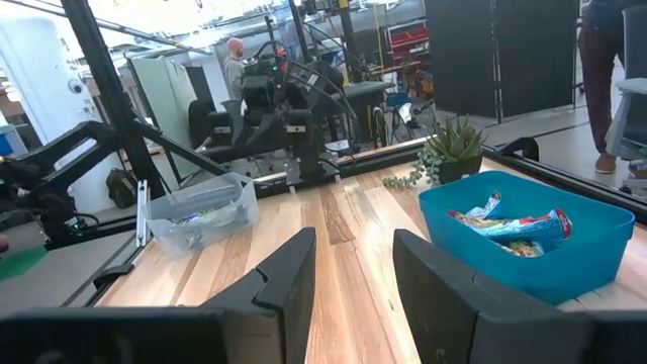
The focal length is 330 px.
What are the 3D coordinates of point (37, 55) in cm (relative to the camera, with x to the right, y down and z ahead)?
(-283.9, -128.1, 322.2)

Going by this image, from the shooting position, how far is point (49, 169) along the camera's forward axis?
745mm

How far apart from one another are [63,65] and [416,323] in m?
4.51

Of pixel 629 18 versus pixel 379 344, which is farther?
pixel 629 18

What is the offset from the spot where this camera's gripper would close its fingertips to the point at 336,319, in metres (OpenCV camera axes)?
(0.002, 0.125, 0.239)

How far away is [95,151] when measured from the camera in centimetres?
72.9

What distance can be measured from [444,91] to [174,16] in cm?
341.2

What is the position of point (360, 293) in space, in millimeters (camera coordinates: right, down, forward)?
(41, 126, 378)

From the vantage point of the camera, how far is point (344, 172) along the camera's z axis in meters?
0.77

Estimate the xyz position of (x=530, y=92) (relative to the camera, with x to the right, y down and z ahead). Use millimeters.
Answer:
(2202, -985, 3488)

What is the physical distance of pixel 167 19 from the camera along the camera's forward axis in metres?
3.87

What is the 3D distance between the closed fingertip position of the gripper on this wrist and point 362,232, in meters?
0.41

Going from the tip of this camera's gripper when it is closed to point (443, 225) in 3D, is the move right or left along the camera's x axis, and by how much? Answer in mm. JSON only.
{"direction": "right", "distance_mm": 129}

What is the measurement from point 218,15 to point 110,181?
2.25 meters

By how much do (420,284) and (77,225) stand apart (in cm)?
94.3

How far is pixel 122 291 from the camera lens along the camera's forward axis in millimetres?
506

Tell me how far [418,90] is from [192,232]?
4.18 m

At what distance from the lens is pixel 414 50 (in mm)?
4110

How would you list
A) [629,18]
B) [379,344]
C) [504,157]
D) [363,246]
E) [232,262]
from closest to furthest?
[379,344] < [363,246] < [232,262] < [504,157] < [629,18]

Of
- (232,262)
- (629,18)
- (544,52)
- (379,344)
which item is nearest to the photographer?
(379,344)

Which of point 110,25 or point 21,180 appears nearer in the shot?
point 21,180

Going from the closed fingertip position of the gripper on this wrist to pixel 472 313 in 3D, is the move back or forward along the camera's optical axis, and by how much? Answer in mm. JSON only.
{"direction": "back", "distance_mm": 49}

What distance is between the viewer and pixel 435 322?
0.07 meters

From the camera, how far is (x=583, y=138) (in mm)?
2666

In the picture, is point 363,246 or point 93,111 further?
point 93,111

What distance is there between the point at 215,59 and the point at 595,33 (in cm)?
368.5

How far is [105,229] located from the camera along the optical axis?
772 millimetres
